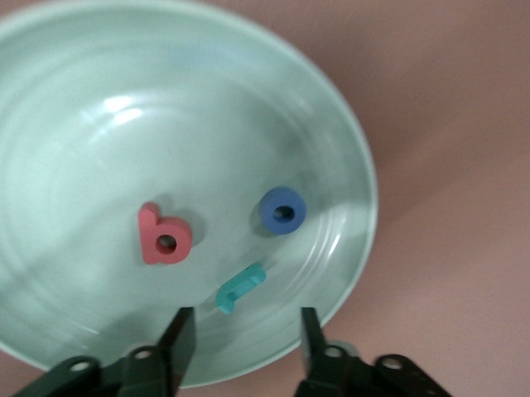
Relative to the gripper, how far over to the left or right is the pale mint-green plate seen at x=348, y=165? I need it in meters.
0.047m to the right

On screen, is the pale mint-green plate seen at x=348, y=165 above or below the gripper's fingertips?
above

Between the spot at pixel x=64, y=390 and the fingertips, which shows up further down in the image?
the spot at pixel x=64, y=390

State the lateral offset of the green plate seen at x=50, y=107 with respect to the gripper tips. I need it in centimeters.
7.7cm to the left

